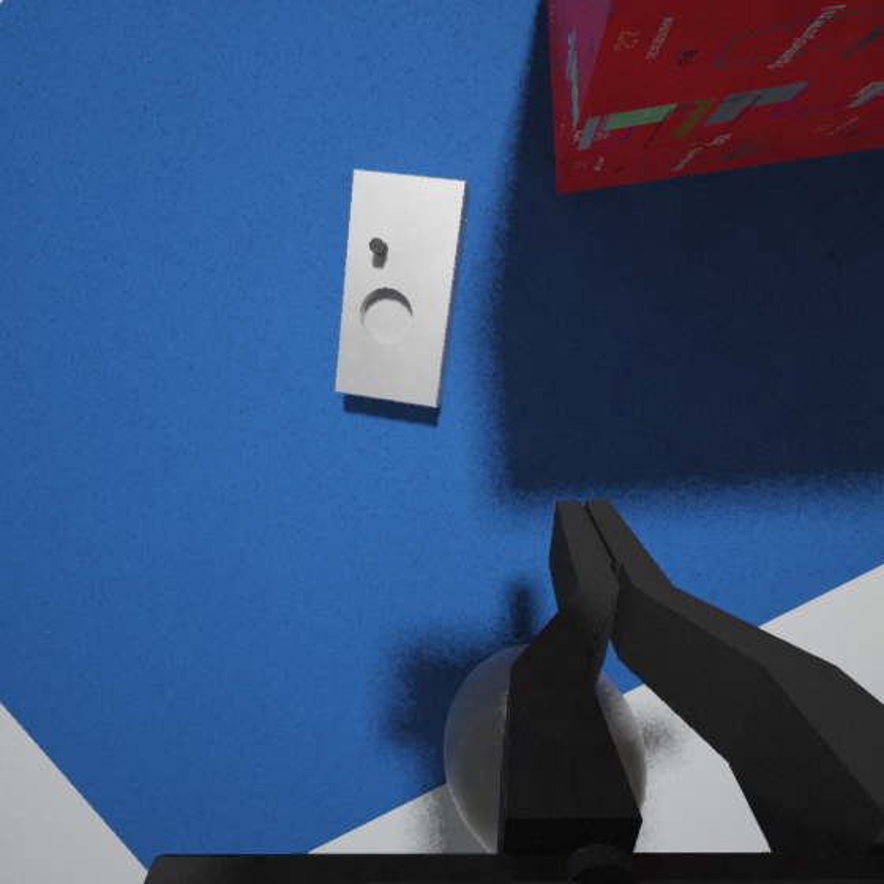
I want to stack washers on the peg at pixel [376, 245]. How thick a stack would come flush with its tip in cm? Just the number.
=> 0.6
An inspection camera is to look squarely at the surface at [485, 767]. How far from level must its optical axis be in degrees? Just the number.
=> 47
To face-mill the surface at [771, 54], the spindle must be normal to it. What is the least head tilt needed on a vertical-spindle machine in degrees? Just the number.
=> 90
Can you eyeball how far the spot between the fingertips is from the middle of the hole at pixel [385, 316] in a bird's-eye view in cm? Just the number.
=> 7.4
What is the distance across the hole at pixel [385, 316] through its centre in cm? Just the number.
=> 1.8
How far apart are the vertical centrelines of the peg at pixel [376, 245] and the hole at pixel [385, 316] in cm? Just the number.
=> 2.1
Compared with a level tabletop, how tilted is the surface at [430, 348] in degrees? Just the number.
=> 0
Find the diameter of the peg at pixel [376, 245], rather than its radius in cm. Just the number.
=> 0.5
